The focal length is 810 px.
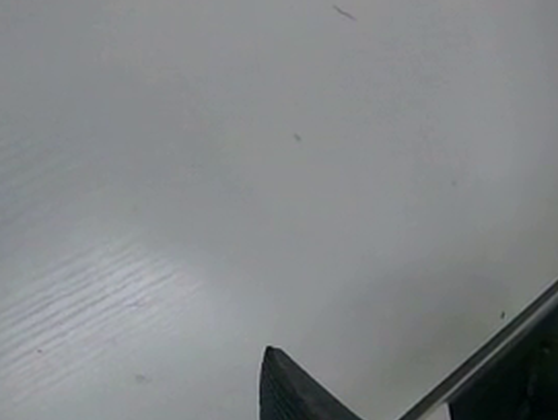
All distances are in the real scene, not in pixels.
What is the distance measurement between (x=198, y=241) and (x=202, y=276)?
1.7 centimetres

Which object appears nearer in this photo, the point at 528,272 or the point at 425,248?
the point at 425,248

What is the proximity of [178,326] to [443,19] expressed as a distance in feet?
0.831

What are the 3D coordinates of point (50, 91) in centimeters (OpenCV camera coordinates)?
(-9.3, -4.8, 32.4)

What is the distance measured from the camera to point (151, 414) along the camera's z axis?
37.2 centimetres

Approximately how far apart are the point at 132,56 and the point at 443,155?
0.772 ft

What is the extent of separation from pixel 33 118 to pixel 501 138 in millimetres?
341

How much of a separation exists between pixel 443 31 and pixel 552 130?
0.144 meters

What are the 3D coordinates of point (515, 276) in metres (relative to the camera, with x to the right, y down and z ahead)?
(0.160, 0.048, 0.590)

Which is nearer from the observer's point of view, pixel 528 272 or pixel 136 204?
pixel 136 204

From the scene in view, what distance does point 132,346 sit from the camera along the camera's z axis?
36.3 centimetres

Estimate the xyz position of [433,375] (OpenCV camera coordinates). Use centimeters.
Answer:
(9.6, 10.6, 53.2)

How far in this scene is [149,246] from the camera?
0.366 m

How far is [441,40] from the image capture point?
1.666 ft

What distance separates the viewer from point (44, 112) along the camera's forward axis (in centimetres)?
32.3

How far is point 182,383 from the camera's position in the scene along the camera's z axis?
38.5cm

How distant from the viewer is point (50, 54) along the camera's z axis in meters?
0.323

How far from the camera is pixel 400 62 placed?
0.483 meters

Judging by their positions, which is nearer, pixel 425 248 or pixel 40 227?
pixel 40 227

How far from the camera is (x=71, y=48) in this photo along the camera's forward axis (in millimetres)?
330

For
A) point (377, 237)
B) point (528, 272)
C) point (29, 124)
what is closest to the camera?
point (29, 124)

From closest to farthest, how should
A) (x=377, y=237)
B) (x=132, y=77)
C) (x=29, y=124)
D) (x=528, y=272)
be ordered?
1. (x=29, y=124)
2. (x=132, y=77)
3. (x=377, y=237)
4. (x=528, y=272)
